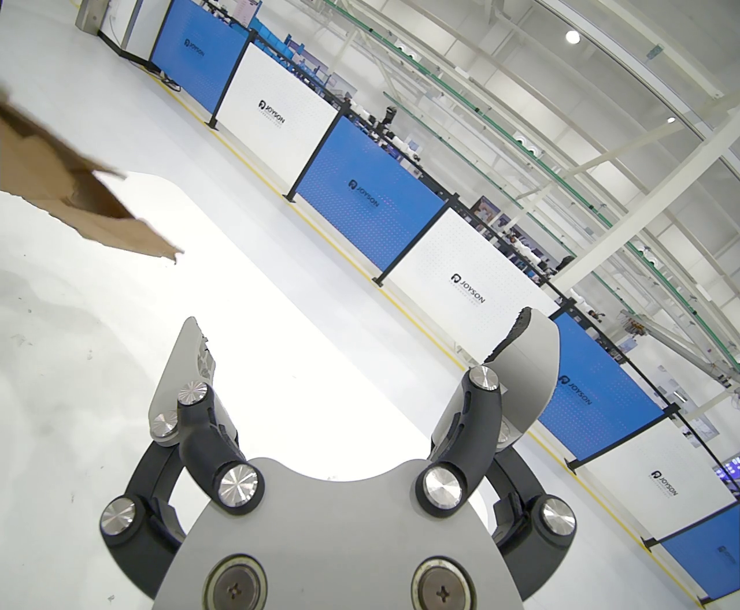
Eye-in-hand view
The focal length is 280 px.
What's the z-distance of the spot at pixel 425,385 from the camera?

Estimated at 211.3 centimeters.

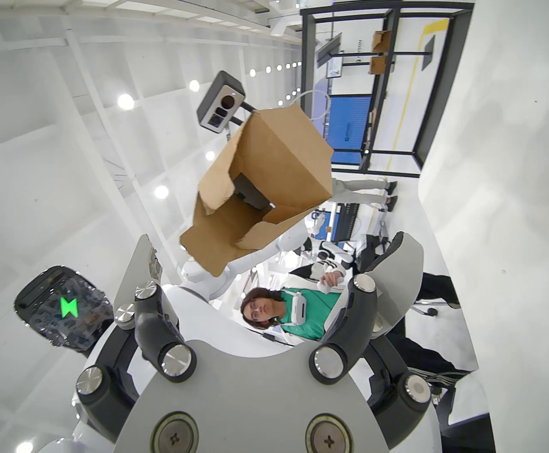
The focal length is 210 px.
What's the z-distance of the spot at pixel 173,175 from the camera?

Estimated at 374.5 centimeters.

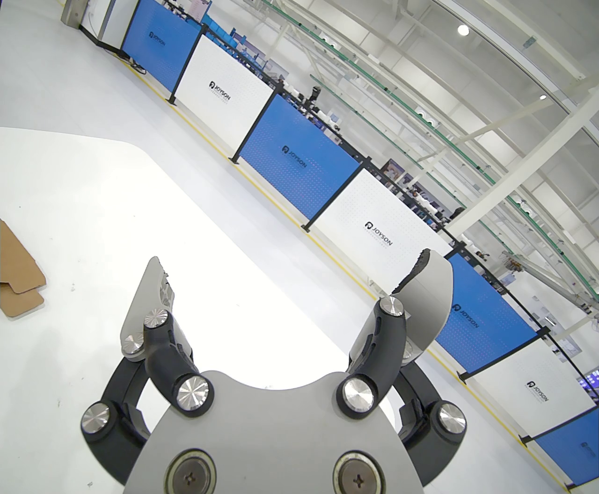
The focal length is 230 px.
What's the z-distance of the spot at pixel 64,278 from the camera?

Estimated at 30.9 centimeters.

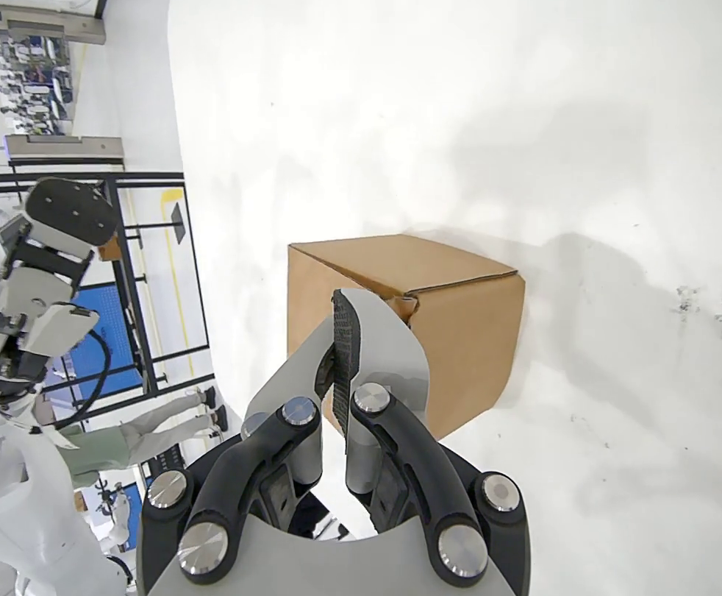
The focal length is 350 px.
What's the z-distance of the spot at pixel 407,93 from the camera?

Estimated at 21.4 centimeters.

